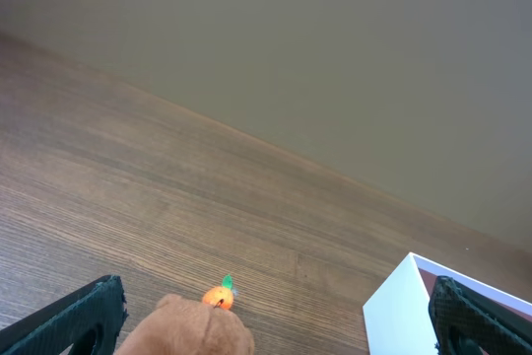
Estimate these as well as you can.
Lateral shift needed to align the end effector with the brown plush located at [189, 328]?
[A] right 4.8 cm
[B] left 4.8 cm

[B] left 4.8 cm

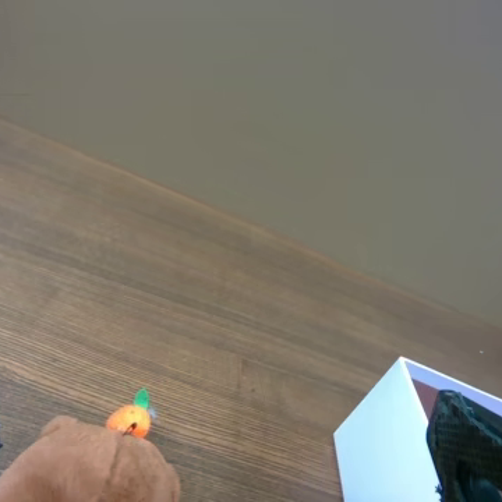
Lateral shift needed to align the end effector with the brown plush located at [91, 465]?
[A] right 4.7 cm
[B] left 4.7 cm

[B] left 4.7 cm

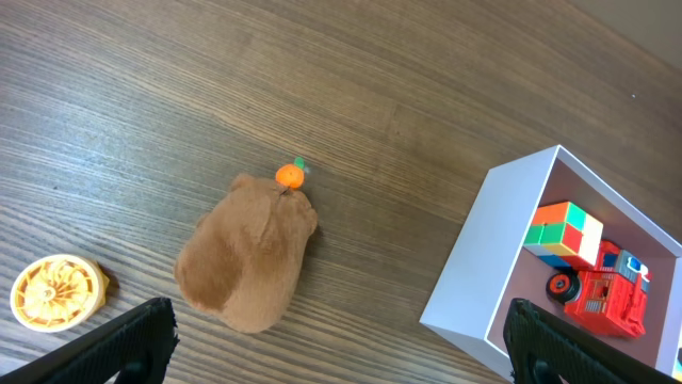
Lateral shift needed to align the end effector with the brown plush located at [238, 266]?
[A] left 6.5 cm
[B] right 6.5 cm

[A] left 6.5 cm

